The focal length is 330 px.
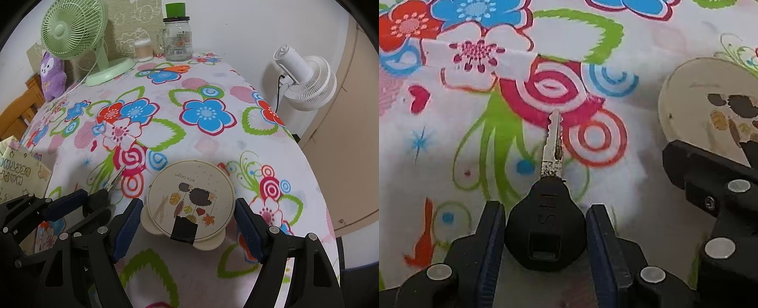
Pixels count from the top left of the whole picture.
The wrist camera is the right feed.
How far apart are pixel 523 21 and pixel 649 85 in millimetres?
91

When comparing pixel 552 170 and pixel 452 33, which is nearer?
pixel 552 170

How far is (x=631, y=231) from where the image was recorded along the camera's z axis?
0.446 feet

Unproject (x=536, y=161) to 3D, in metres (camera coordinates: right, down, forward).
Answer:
(-0.014, 0.003, 0.149)

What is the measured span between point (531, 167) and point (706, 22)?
17.0 centimetres

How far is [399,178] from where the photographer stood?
0.139 meters

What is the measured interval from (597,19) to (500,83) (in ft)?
0.269

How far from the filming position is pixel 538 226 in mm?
118

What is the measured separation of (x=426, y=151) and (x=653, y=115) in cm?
11.6

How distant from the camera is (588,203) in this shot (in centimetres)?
14.1

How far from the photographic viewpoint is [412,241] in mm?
126

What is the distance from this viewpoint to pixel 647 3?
0.217 metres

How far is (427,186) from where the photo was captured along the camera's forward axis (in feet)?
0.456

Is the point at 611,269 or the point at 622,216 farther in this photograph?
the point at 622,216

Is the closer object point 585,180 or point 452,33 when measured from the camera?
point 585,180

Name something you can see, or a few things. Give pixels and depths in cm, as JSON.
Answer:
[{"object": "key", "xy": [547, 229], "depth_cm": 11.7}]

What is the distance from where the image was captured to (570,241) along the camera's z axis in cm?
11.7

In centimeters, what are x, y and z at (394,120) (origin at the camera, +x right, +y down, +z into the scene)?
(-9.1, -1.7, 15.4)
